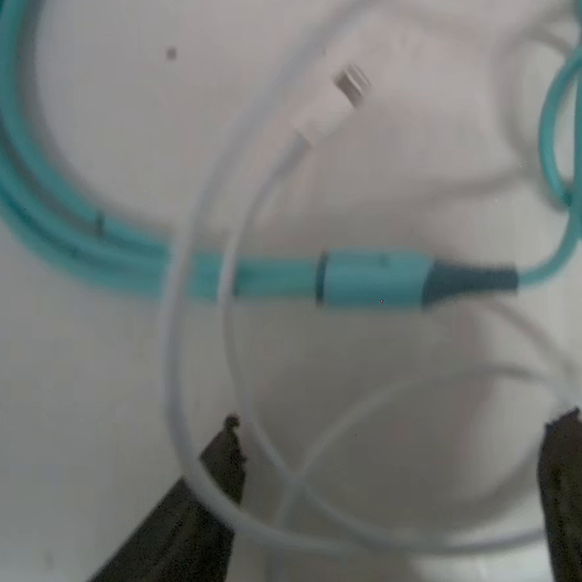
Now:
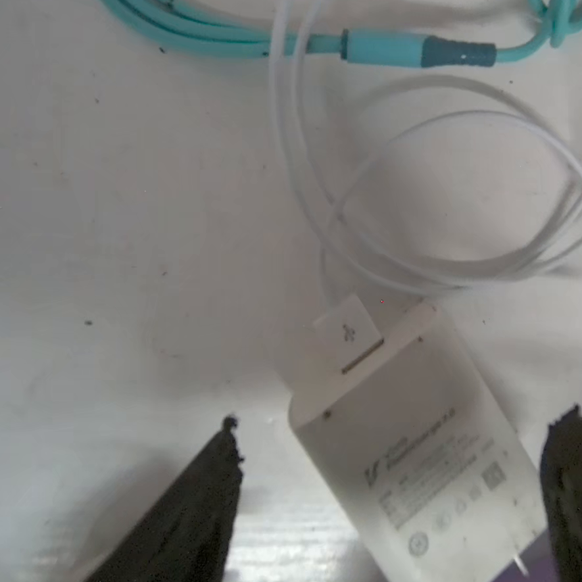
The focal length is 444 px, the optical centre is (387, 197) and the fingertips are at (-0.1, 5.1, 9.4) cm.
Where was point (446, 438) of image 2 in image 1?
out of view
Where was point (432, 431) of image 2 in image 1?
out of view
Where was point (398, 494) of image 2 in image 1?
out of view
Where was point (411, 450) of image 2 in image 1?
out of view
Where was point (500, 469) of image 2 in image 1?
out of view
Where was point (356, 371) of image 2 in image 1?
out of view
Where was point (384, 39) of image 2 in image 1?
[373, 267]
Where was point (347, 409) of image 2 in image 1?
out of view
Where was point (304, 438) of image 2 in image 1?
out of view
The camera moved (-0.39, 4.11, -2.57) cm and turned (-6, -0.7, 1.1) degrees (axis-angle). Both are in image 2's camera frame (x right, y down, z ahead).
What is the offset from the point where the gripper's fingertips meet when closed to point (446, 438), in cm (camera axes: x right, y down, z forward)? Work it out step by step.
Match in image 1: out of view, so can't triangulate
Depth ~ 11.3 cm
Right of the camera ~ 1.5 cm
Down from the camera ~ 5.8 cm
From the fingertips = (right, down, depth) - fingertips = (1.5, 5.8, 11.3) - (-0.1, 5.1, 9.4) = (1.6, 0.7, 1.9) cm
Is that point where the fingertips would close? maybe
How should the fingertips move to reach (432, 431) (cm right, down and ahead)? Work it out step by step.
Match in image 1: out of view, so can't triangulate
Depth ~ 11.2 cm
Right of the camera ~ 1.1 cm
Down from the camera ~ 5.5 cm
From the fingertips = (right, down, depth) - fingertips = (1.1, 5.5, 11.2) - (-0.1, 5.1, 9.4) = (1.2, 0.4, 1.8) cm
Is that point where the fingertips would close? maybe
